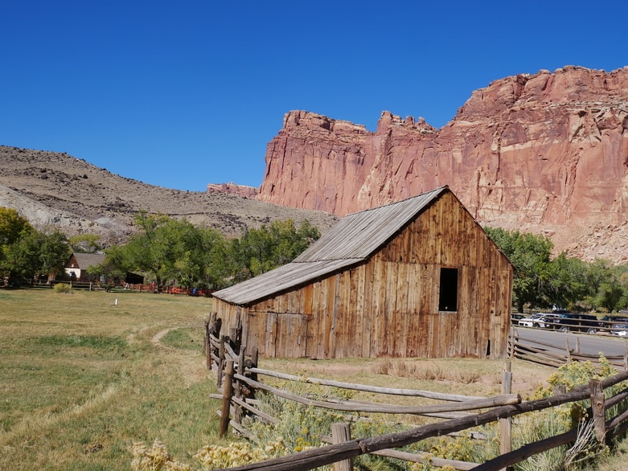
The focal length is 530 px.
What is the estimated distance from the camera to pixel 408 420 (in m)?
9.35

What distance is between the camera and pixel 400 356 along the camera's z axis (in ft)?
60.8

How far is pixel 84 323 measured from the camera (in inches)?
1045

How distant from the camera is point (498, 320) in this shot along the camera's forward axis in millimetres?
19973

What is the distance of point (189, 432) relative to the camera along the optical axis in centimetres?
874

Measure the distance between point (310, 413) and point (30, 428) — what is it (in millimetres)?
5070

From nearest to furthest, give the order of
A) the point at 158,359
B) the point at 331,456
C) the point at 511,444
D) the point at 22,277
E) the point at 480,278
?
the point at 331,456, the point at 511,444, the point at 158,359, the point at 480,278, the point at 22,277

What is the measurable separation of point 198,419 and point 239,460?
5.01 m

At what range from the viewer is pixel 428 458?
539 centimetres

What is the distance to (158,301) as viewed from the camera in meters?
47.2

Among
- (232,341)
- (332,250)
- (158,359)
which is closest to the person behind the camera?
(232,341)

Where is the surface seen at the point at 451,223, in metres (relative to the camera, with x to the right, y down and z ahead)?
(5.10, -0.43, 19.67)

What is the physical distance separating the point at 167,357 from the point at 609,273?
192 ft

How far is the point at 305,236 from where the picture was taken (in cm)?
5709

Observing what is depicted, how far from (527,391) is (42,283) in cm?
6479

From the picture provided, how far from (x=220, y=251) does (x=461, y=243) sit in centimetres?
4210

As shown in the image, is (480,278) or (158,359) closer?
(158,359)

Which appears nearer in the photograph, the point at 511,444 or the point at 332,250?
the point at 511,444

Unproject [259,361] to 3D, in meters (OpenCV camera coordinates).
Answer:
(-1.70, 3.91, 16.59)

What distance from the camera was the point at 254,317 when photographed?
1722 centimetres

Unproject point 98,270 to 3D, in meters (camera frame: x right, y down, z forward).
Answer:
(-27.42, 4.47, 68.44)

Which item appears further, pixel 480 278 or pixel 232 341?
pixel 480 278

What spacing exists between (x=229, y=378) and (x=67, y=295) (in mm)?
44226
